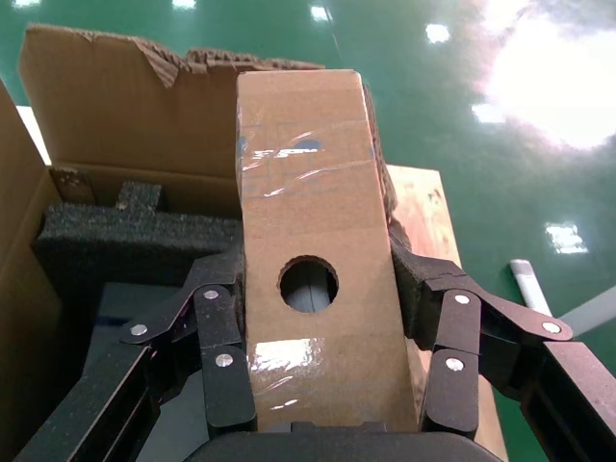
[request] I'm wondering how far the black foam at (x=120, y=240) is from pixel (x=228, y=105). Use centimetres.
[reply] 16.1 centimetres
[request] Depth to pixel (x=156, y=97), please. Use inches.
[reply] 14.4 inches
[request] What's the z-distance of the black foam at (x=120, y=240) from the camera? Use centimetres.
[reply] 38.6 centimetres
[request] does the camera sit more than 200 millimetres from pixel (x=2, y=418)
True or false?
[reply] True
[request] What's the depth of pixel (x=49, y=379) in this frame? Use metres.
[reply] 0.426 metres
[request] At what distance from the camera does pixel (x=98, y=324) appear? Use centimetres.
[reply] 41.9 centimetres
